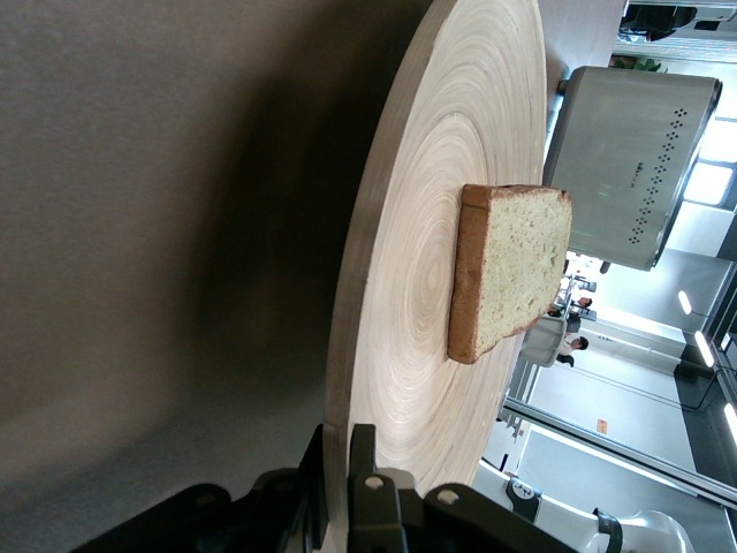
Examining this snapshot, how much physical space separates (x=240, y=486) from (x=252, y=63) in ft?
0.522

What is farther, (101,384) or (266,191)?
(266,191)

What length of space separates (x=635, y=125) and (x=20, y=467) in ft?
2.120

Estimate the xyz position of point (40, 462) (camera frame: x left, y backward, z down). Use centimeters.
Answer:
(7.9, -10.5, 4.3)

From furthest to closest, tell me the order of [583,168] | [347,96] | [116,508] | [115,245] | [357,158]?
[583,168] → [357,158] → [347,96] → [116,508] → [115,245]

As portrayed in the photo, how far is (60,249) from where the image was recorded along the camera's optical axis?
0.096 metres

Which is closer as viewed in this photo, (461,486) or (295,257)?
(461,486)

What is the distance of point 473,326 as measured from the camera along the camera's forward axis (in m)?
0.238

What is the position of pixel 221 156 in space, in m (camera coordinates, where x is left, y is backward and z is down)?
(0.043, -0.126, -0.036)

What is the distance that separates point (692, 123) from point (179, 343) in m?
0.614

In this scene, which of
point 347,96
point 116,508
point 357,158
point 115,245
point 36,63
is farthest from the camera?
point 357,158

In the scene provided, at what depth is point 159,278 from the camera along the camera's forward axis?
0.393 ft

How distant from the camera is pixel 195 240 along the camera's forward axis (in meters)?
0.126

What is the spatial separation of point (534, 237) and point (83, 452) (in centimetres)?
23.7

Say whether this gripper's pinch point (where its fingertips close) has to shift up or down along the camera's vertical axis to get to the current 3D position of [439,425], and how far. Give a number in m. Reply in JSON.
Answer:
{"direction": "down", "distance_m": 0.023}

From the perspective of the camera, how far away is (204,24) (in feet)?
0.364

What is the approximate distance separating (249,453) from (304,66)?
0.149 meters

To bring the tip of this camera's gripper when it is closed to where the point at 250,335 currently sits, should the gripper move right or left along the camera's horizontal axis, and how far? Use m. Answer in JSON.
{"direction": "left", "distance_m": 0.034}

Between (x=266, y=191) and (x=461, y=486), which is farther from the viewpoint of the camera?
(x=266, y=191)

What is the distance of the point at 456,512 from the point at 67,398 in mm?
97

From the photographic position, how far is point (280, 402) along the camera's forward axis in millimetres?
193

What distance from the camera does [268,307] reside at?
0.166 meters

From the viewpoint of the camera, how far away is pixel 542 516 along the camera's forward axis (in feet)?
2.372

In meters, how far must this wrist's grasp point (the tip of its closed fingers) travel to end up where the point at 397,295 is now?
0.062

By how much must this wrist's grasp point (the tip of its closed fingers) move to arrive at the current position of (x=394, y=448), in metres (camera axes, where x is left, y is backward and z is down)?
(-0.021, -0.047, 0.017)

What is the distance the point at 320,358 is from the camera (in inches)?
8.43

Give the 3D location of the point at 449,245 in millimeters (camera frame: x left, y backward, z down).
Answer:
(-39, -222, -18)
